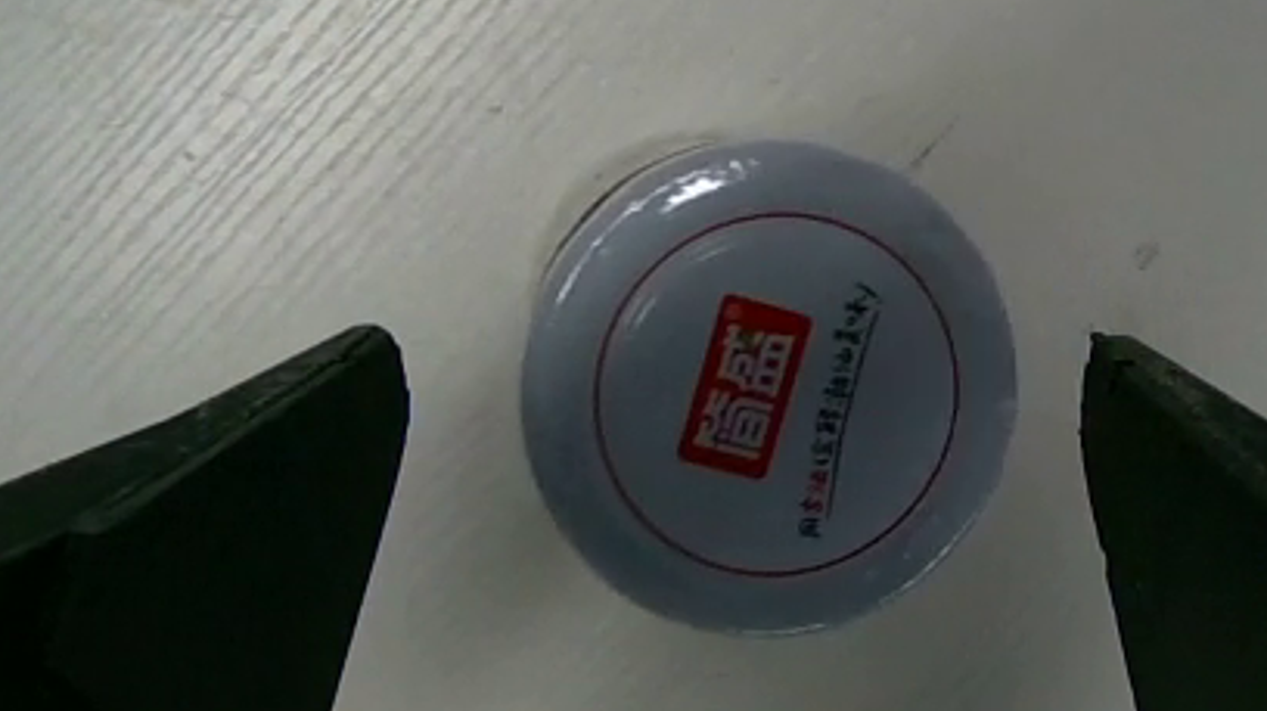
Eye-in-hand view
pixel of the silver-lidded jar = (768, 383)
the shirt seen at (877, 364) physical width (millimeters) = Not in view.
